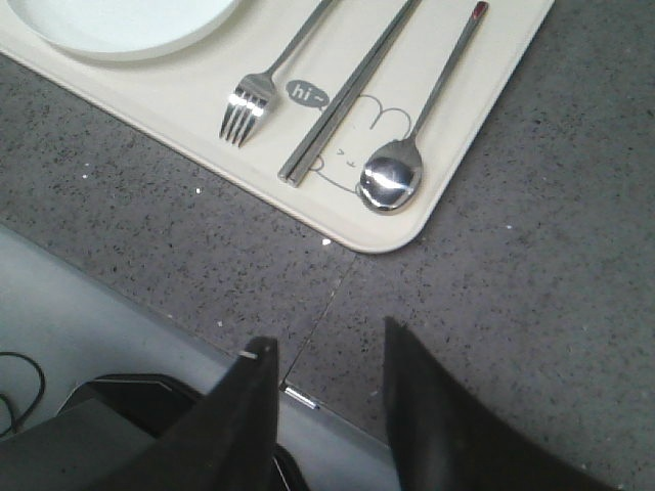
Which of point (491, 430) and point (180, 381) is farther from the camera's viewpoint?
point (180, 381)

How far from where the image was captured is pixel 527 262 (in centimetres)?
30.2

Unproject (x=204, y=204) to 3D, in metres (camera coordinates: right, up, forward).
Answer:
(-0.075, 0.019, 0.315)

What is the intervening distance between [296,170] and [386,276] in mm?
88

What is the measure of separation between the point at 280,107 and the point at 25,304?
1.082m

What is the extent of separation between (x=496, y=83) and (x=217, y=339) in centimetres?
24.7

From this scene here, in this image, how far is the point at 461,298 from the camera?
0.966 ft

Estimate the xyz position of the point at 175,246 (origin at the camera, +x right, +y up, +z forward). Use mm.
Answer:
(-90, -7, 306)

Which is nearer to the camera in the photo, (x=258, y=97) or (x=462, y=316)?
(x=462, y=316)

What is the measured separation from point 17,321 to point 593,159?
4.003 ft

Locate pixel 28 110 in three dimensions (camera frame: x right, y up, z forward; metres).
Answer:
(-0.198, 0.082, 0.339)

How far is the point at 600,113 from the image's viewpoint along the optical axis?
0.340m

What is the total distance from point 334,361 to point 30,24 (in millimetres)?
305

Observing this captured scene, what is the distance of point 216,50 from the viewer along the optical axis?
0.353 metres

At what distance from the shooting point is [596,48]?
35.8 cm

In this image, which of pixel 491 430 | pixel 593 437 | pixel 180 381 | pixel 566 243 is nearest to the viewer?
pixel 491 430

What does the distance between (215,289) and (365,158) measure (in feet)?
0.414

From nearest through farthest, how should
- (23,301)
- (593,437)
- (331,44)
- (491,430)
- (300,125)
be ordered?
(491,430)
(593,437)
(300,125)
(331,44)
(23,301)

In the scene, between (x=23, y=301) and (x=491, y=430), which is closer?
(x=491, y=430)

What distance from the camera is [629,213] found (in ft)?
1.029

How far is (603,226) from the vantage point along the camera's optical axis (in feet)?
1.019

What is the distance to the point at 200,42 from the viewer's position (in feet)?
1.166

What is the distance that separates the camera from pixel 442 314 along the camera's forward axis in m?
0.291
